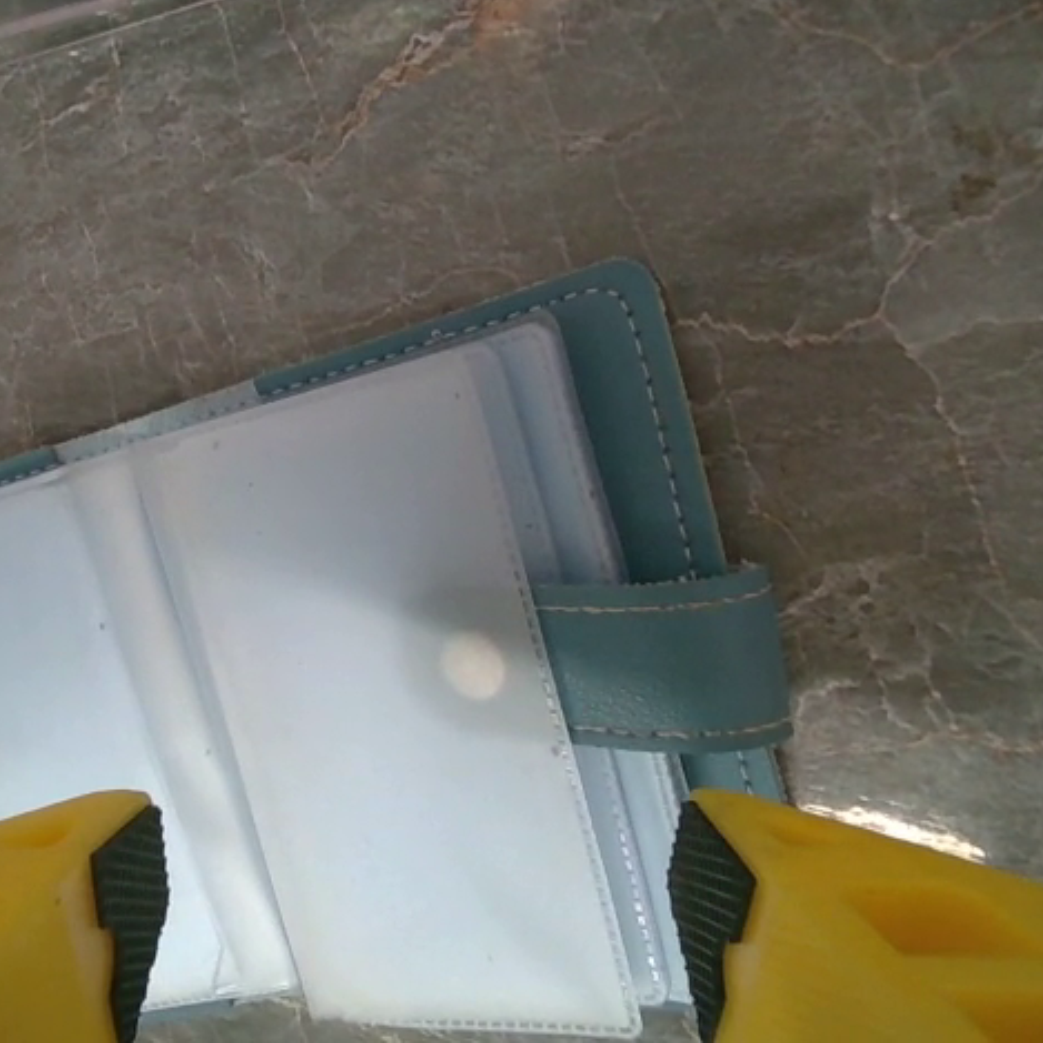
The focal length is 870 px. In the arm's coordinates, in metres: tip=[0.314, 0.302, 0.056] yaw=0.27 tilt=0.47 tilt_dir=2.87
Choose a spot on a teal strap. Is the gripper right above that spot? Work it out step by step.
Teal strap: at (663, 666)
Where the gripper would land: (496, 722)
Gap right in the image ≈ 0.022 m
Gap up in the image ≈ 0.013 m
Image right, in the arm's axes = (cos(yaw), sin(yaw)) = (cos(0.27), sin(0.27)) = (0.964, 0.267)
Image up, in the arm's axes = (-sin(yaw), cos(yaw)) = (-0.267, 0.964)
Move = gap right × image right + gap up × image up = 0.022 × (0.964, 0.267) + 0.013 × (-0.267, 0.964) = (0.018, 0.018) m
Goal = tip + move = (0.314, 0.302) + (0.018, 0.018) = (0.332, 0.320) m
Length of the move = √(0.018² + 0.018²) = 0.025 m
Lined up (within 0.02 m)? 0.025 ≥ 0.02, so no
